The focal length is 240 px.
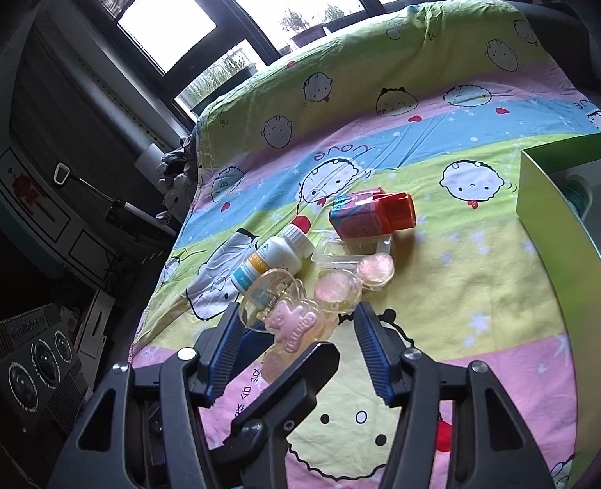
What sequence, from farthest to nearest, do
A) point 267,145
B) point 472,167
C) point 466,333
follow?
1. point 267,145
2. point 472,167
3. point 466,333

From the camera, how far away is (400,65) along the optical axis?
1.225ft

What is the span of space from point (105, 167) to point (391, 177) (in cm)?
168.5

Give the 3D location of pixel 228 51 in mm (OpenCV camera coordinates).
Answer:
(-377, -1007, 906)

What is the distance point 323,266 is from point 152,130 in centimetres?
144.0

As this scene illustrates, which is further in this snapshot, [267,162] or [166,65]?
[166,65]

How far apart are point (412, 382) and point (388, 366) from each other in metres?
0.011

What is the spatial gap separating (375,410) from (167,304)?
15.90 inches

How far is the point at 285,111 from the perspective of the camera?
506 millimetres

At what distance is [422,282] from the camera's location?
7.51 inches

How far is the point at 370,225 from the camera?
0.219 m

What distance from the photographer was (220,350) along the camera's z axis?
0.266 ft

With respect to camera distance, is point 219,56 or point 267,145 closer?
point 267,145

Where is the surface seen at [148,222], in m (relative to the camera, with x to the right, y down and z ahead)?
(-0.900, -0.130, 1.208)

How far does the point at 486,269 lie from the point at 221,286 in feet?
1.117

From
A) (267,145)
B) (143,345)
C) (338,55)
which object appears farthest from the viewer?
(267,145)

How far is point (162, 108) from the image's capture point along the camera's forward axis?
3.558 ft

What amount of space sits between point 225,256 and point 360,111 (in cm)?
40.4

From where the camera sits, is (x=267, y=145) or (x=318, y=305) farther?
(x=267, y=145)

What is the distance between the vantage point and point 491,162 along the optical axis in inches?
8.25

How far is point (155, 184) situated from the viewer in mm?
1037

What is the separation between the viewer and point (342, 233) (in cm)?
24.1

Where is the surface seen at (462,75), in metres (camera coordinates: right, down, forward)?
(0.335, -0.352, 0.316)
